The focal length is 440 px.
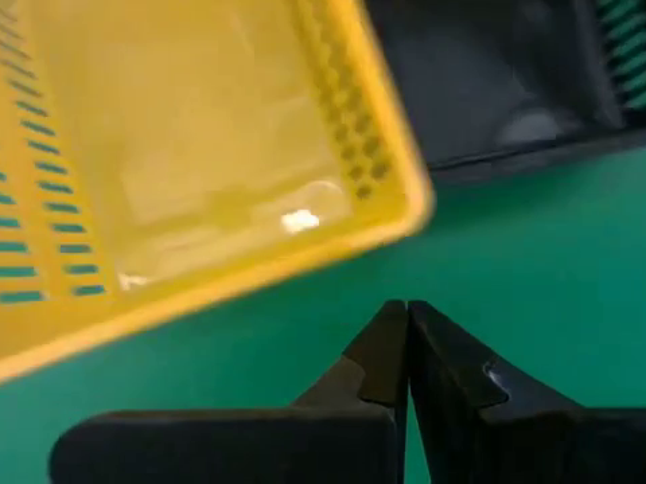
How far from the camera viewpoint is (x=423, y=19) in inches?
6.39

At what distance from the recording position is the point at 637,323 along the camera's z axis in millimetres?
149

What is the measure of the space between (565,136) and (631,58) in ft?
0.132

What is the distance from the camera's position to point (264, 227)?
15.6 cm

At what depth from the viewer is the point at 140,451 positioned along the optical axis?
0.121ft

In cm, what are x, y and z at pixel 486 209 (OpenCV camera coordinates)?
(6.0, -1.2, 15.5)

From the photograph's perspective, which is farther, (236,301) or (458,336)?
(236,301)

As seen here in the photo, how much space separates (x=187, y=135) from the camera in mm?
162

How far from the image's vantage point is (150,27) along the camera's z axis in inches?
6.51

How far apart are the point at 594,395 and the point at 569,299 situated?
0.117ft

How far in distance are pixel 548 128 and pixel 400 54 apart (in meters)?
0.062

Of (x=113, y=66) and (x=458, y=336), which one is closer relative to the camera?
(x=458, y=336)

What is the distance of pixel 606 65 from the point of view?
0.160 m

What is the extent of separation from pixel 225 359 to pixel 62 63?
4.75 inches

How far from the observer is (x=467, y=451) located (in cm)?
6.0

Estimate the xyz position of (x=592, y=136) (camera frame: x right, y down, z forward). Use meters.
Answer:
(0.102, -0.040, 0.155)
